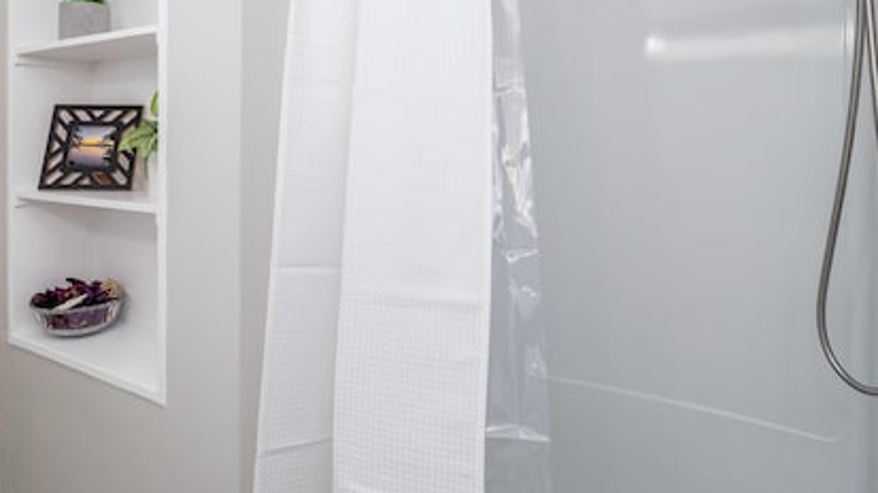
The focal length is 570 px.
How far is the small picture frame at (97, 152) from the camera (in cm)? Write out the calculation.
Endpoints: (43, 156), (136, 156)
Actual size ~ 21.3 cm
Apparent size = 136 - 43 = 93 px
Depth = focal length * actual size / apparent size = 570 * 21.3 / 93 = 130.5 cm
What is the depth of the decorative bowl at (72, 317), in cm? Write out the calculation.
Endpoints: (37, 322), (122, 312)
Actual size ~ 19.2 cm
Apparent size = sqrt((122 - 37)**2 + (322 - 312)**2) = 86 px
Depth = focal length * actual size / apparent size = 570 * 19.2 / 86 = 127.3 cm
